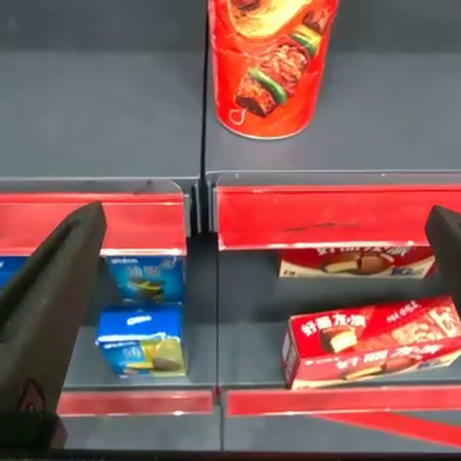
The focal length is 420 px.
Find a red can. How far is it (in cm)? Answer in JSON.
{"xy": [268, 32], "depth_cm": 21.2}
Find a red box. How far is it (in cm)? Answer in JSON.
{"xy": [347, 345], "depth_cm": 49.7}
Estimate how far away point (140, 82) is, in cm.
30.4
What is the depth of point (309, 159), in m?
0.255
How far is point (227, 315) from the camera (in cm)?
63.0
